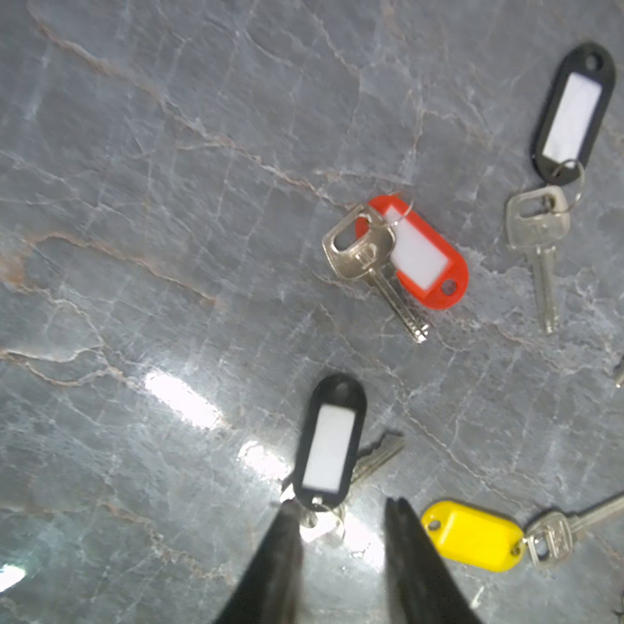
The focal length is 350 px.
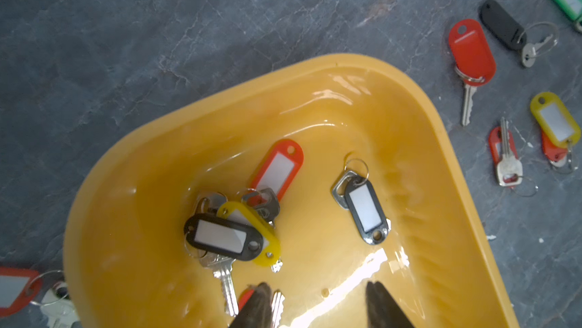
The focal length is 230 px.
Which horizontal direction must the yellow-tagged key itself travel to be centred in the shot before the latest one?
Left.
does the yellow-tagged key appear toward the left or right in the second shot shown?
Right.
